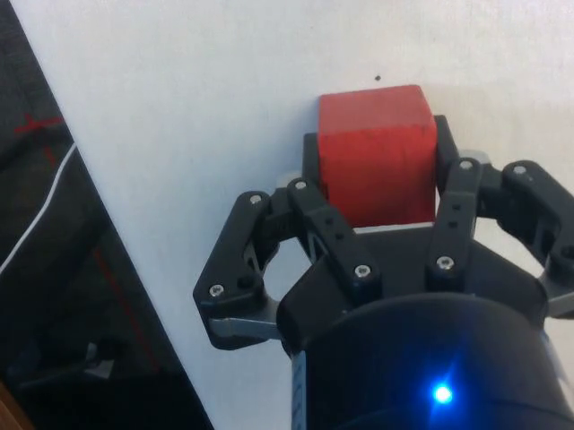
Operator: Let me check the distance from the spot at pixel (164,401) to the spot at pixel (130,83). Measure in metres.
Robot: 1.438 metres
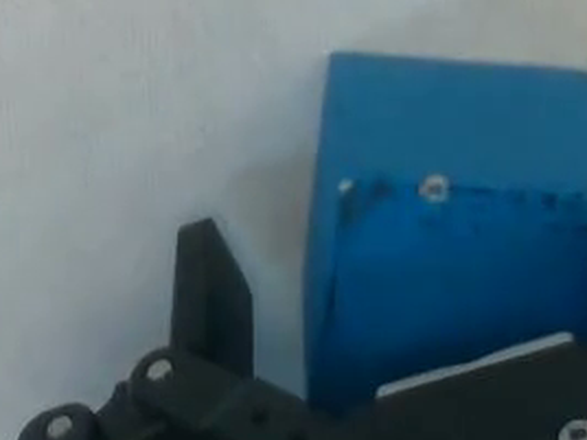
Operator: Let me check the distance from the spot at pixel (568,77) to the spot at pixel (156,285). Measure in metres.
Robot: 0.092 metres
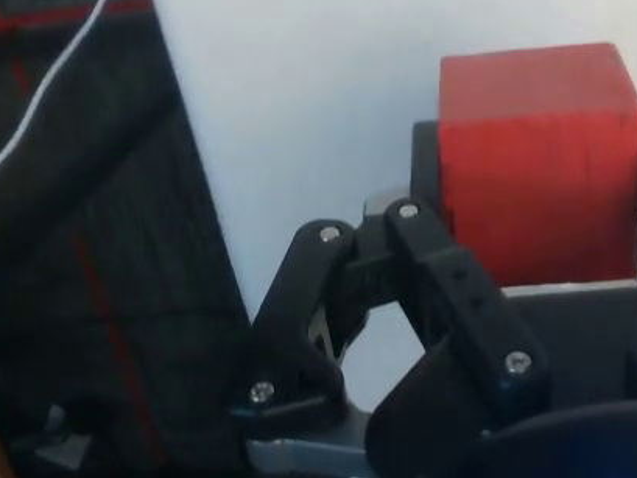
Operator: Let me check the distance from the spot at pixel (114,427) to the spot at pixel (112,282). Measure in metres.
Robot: 0.284 metres
